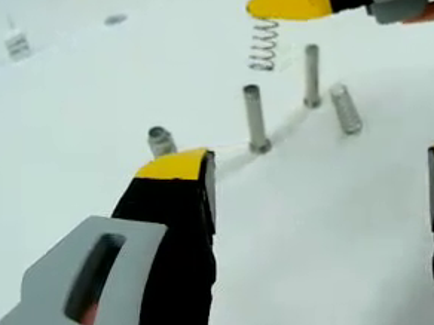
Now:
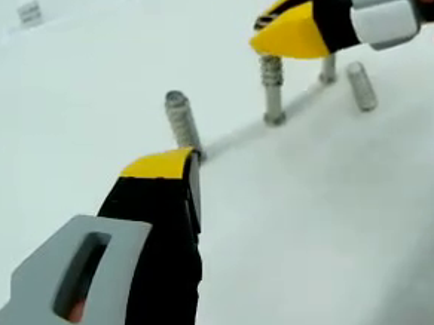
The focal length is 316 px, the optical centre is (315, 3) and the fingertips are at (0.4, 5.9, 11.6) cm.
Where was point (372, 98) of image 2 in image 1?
[356, 121]
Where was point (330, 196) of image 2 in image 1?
[318, 219]
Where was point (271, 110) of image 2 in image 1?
[255, 138]
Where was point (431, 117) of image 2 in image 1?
[417, 134]
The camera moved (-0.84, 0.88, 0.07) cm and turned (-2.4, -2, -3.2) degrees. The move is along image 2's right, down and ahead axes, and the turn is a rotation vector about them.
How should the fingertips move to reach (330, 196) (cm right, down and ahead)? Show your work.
In image 1: (318, 219)
Lens distortion: too large to triangulate
Depth by eye ≈ 16.8 cm
Right of the camera ≈ 0.9 cm
Down from the camera ≈ 11.9 cm
From the fingertips = (right, down, depth) - fingertips = (0.9, 11.9, 16.8) - (0.4, 5.9, 11.6) = (0.5, 6.0, 5.2) cm
Is that point where the fingertips would close? no
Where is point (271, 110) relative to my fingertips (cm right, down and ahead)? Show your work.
In image 1: (255, 138)
Lens distortion: too large to triangulate
Depth by eye ≈ 21.9 cm
Right of the camera ≈ -3.2 cm
Down from the camera ≈ 7.8 cm
From the fingertips = (right, down, depth) - fingertips = (-3.2, 7.8, 21.9) - (0.4, 5.9, 11.6) = (-3.6, 1.9, 10.3) cm
Is that point where the fingertips would close? no
